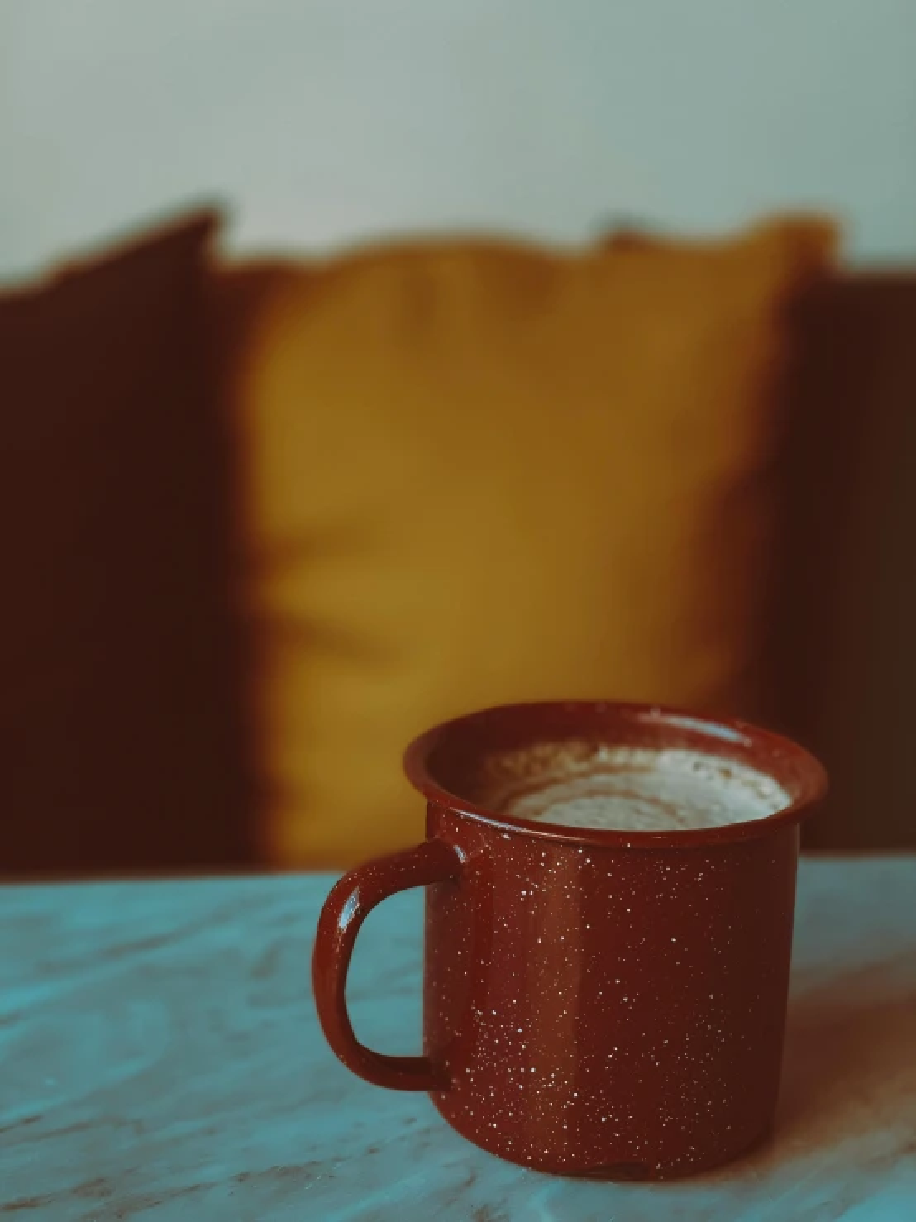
What's the camera's distance to the coffee foam? No need to be exact. Write numbers in words.
Answer:
four hundred thirty-eight millimetres
What's the camera's distance to the mug handle? No need to be exact. Write numbers in words.
Answer:
three hundred eighty-three millimetres
What's the camera's distance to the red enamel mug? No need to be exact. Write numbers in words.
Answer:
three hundred seventy-six millimetres
What's the camera's distance to the spot at pixel (x=648, y=1044)? No need to be exact. Write numbers in words.
Answer:
three hundred eighty millimetres
What's the camera's distance to the spot at pixel (x=472, y=862)? No need to be exact. Write numbers in words.
Answer:
three hundred eighty-six millimetres
What's the camera's distance to the spot at pixel (x=860, y=1035)? No need to be exact. Write numbers in words.
Answer:
four hundred fifty-eight millimetres
